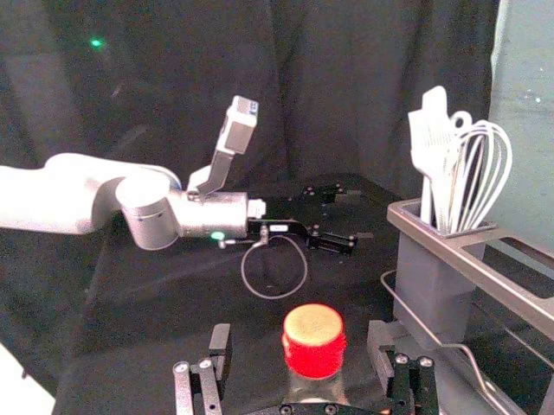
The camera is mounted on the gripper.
distance from camera to pixel (221,253)? Give it in cm. Just the number.
55.6

Ranking pixel (371,263) and the red cap at (313,341) by distance from the camera, which comes out farther?
pixel (371,263)

Any idea how far pixel (202,277) is from the red cap at (313,341)? Give it in cm. Just the number.
36.5

If you measured straight from pixel (65,388) to pixel (17,67) with a ruler, what would you get? Give it in cm. Just the number.
61.5

Check the photo: how much farther is pixel (17,67) than pixel (65,388)? Give it in cm. Just the number.
30.5

Give me the direct distance from pixel (539,177) to pixel (371,263). Give it in cm. Just the number.
50.6

So how far away from us is pixel (539,177) in this picture? Give it in cm. Just the number.
73.5

Need to know if pixel (112,150) is further from the camera than pixel (202,277).
Yes

